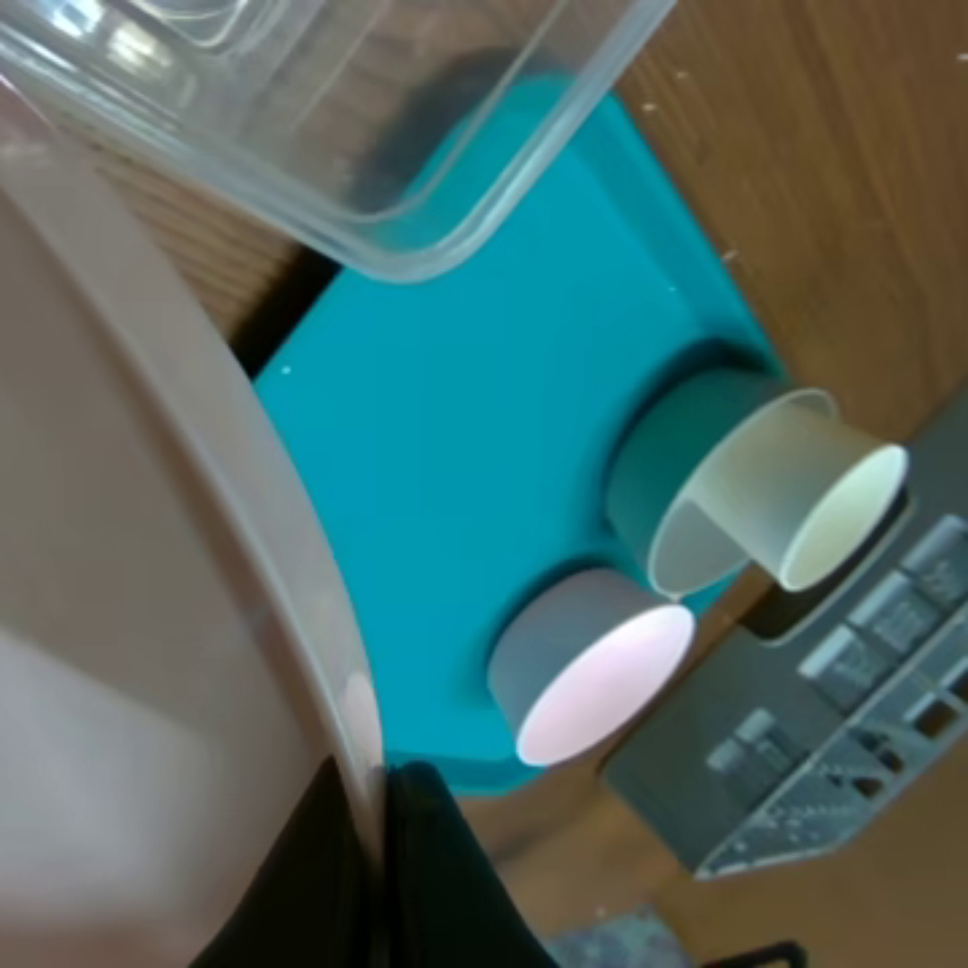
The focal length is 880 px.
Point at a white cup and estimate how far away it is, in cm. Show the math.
Position in the image: (595, 643)
Opposite edges: (511, 729), (648, 592)
Size in the image = √((648 − 511)² + (729 − 592)²) = 194 px
Physical size ≈ 10.0 cm
Depth = focal length × physical size / size in the image = 880 × 10.0 / 194 = 45.4 cm
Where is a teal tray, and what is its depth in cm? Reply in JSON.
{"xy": [458, 385], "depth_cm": 33.4}
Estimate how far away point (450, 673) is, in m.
0.466
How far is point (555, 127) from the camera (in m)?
0.148
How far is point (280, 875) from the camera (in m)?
0.066
